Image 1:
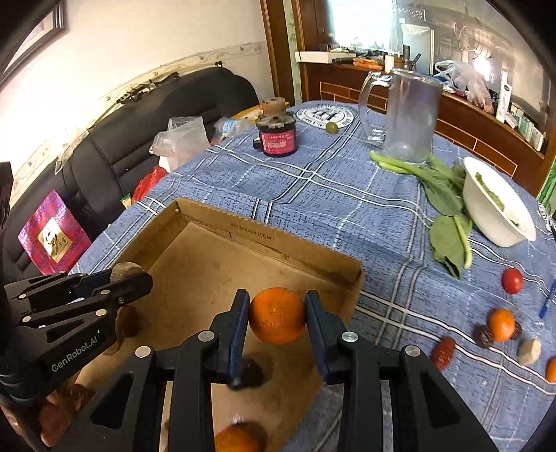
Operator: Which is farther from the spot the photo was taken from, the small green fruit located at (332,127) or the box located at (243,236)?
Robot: The small green fruit is further away.
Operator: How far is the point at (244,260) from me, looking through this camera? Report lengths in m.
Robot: It's roughly 0.202 meters from the lens.
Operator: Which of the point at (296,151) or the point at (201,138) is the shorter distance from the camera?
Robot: Going with the point at (296,151).
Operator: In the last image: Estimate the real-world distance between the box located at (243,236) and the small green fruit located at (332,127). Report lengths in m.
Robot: Just about 0.285 meters.
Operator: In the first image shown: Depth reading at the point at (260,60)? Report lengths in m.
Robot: It's roughly 1.087 meters from the lens.
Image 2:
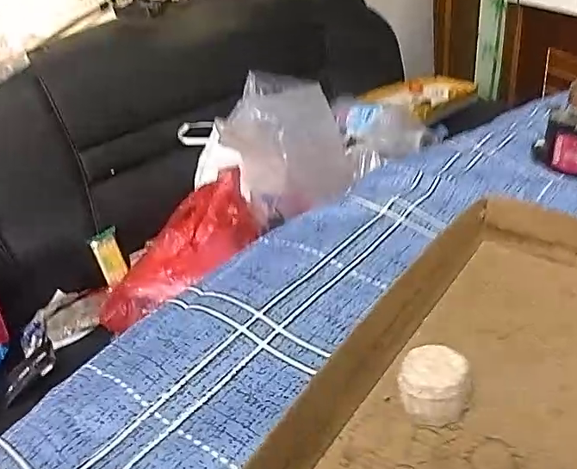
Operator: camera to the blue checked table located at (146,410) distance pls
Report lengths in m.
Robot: 0.258 meters or so.
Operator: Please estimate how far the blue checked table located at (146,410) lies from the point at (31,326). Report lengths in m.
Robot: approx 0.741 meters
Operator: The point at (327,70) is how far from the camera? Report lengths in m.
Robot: Its depth is about 1.271 meters.
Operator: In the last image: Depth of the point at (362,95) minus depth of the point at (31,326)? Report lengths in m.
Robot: by 0.434 meters
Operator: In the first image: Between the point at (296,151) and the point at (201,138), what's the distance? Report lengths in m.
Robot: Best guess: 0.496 meters.
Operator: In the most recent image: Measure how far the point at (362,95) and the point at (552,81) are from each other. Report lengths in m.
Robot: It comes to 0.479 meters.
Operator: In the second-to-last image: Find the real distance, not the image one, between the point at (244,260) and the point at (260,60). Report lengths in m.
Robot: The distance is about 1.538 meters.
